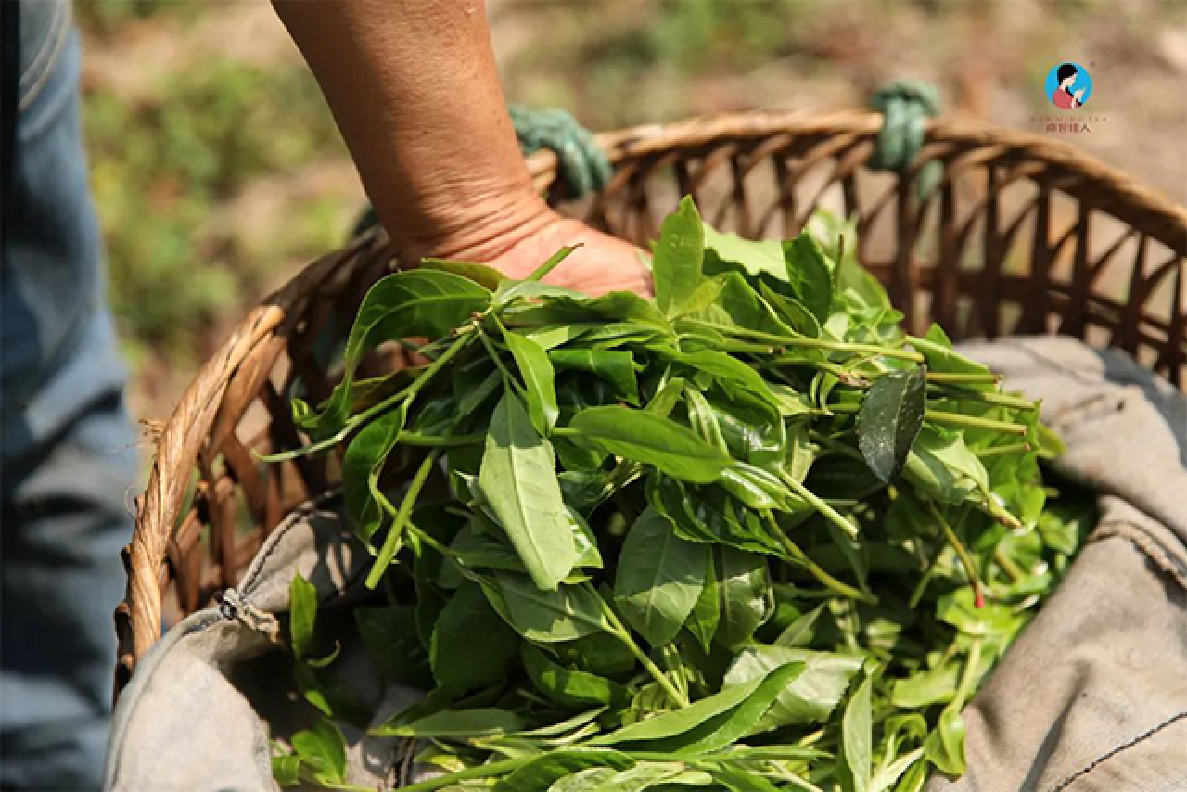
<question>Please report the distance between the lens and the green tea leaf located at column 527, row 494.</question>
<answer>approximately 667 mm</answer>
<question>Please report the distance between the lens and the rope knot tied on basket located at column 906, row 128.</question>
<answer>approximately 876 mm</answer>
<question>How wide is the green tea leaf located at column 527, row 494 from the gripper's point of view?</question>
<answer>approximately 26 mm</answer>
